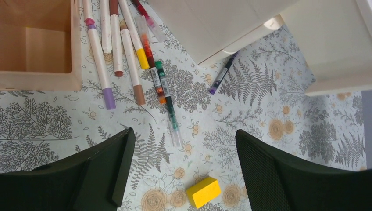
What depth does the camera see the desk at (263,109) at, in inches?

15.7 in.

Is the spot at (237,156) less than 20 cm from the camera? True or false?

False.

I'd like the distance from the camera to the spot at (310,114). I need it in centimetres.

46.2 cm.

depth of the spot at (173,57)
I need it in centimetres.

32.3 cm.

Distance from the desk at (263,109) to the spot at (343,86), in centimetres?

20.6 cm.

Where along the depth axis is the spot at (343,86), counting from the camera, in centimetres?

19.4 cm.

